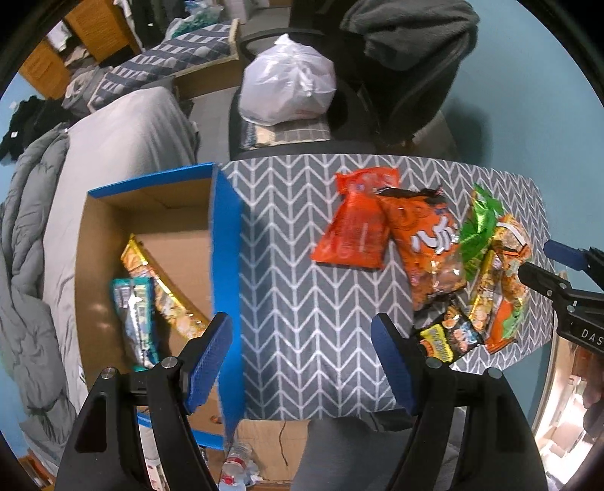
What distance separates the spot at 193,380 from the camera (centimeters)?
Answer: about 6.8 cm
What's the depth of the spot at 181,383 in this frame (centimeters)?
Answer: about 6.6 cm
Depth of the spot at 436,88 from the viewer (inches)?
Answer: about 13.6 in
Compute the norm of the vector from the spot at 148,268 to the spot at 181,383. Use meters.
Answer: about 0.267 m
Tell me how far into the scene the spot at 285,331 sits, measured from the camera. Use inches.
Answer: about 11.3 in
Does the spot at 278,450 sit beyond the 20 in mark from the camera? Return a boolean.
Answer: true
